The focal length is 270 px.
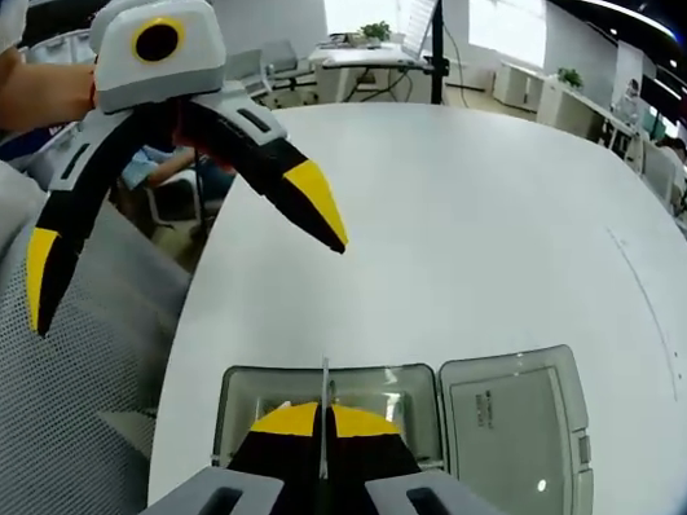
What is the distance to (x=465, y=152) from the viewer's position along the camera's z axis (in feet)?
1.30

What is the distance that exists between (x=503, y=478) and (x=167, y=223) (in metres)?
1.25

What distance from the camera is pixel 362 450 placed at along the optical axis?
0.220ft

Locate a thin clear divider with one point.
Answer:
(326,382)

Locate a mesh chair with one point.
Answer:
(51, 394)

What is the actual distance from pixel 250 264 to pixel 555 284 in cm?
30.8

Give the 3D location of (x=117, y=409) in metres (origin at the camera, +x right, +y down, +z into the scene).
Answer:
(-0.185, 0.121, 0.140)

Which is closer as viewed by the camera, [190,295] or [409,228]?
[190,295]

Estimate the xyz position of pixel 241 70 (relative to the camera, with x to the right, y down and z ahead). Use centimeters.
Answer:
(-90.7, -179.3, 200.8)

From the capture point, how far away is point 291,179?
12.8 centimetres

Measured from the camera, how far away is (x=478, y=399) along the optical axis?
0.13 metres

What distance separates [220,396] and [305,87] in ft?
14.51

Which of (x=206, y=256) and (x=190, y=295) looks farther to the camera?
(x=206, y=256)

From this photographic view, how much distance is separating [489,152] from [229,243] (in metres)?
0.43

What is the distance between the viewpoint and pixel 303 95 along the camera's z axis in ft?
10.66

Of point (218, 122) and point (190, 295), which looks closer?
point (218, 122)

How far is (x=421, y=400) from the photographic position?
0.442 ft

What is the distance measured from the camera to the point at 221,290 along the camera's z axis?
230 millimetres

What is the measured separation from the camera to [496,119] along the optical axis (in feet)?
1.78
